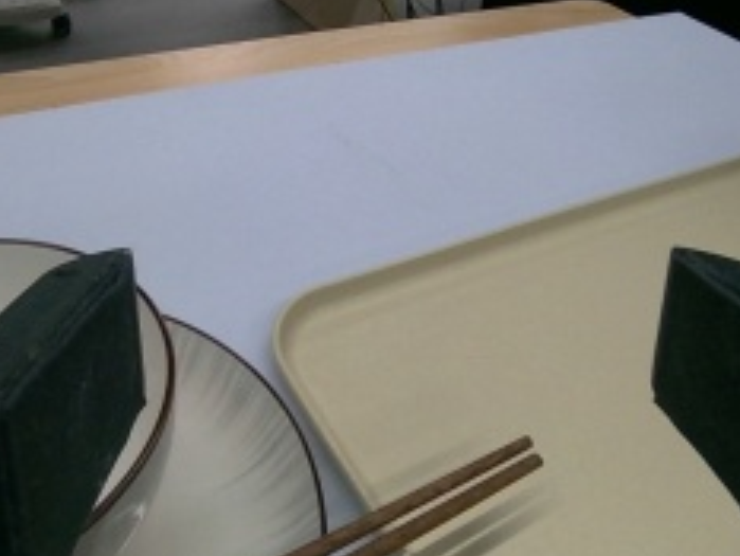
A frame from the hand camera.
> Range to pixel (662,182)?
41.1 centimetres
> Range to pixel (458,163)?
41.8 centimetres
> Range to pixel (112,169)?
36.2 centimetres
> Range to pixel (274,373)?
27.7 centimetres
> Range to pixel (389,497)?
24.3 centimetres
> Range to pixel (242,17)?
190.8 centimetres
